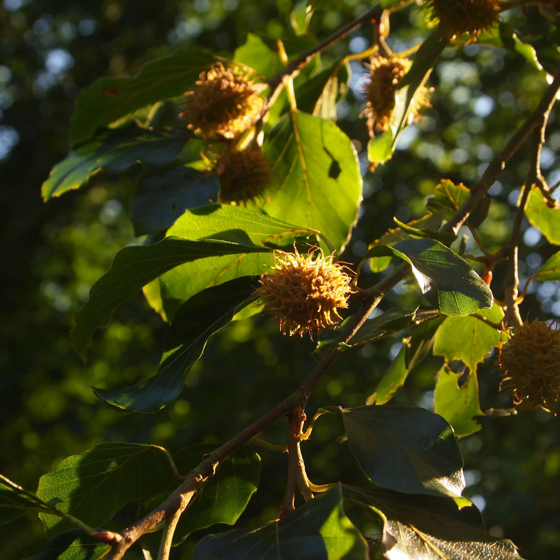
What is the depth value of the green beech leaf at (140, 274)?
About 23.0 cm from the camera.
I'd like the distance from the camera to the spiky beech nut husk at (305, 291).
Somewhere near 22.0 cm.
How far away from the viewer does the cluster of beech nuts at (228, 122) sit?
I'd estimate 28.8 cm.
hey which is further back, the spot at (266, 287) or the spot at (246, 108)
The spot at (246, 108), by depth.
